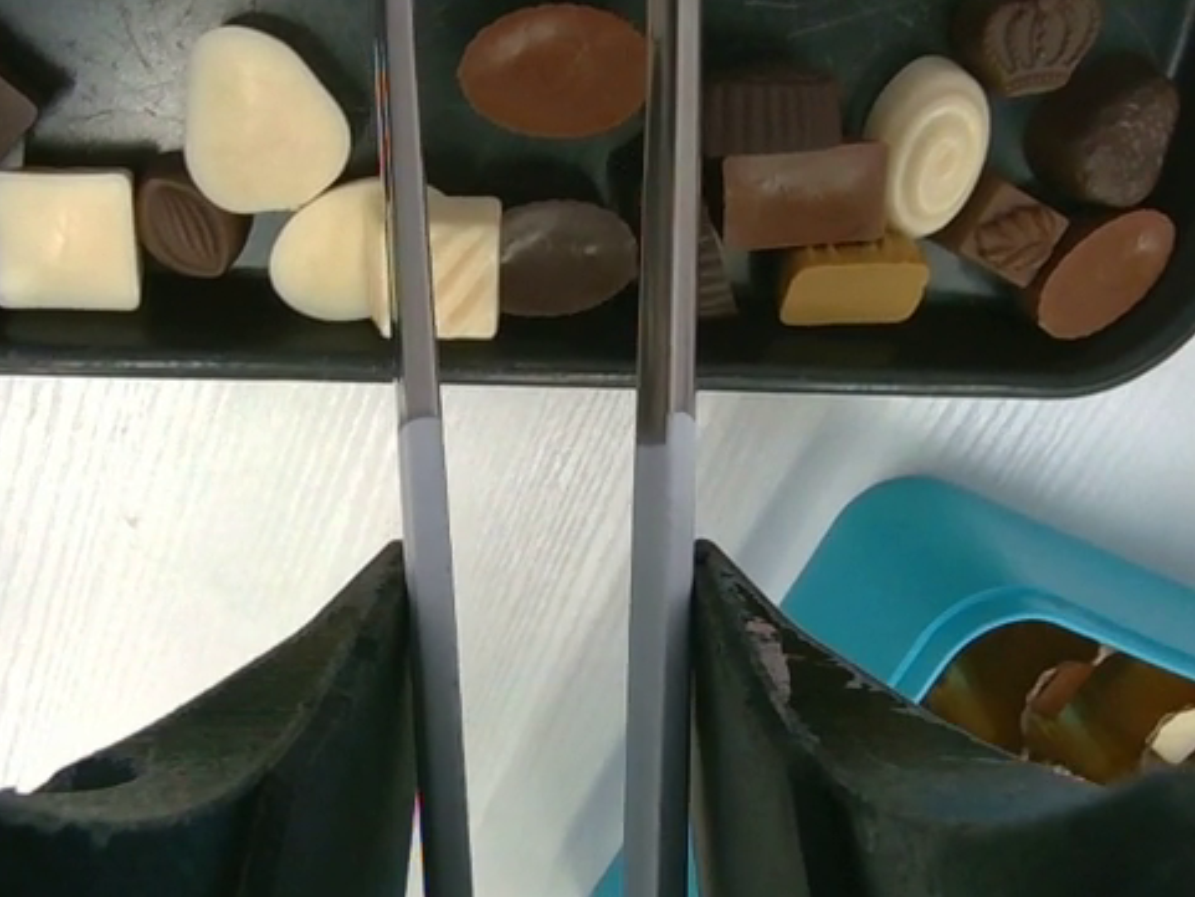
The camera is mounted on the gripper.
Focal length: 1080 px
**Jaw opening for the chocolate seen at 1101,127 in centimetres? Just the number.**
2.8

**How far away does the chocolate seen at 1101,127 sit from the point where this was shot in centimetres? Just the number.**
23.1

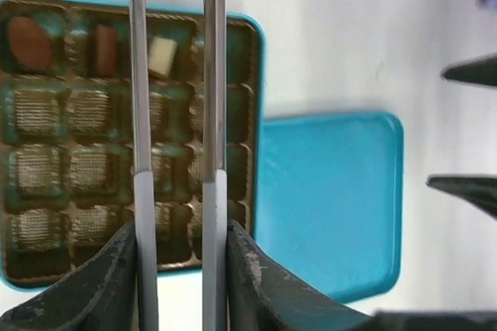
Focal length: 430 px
**How far away does the chocolate seen at 31,43 sit from the point where this was shot in centimetres? Just the number.**
27.3

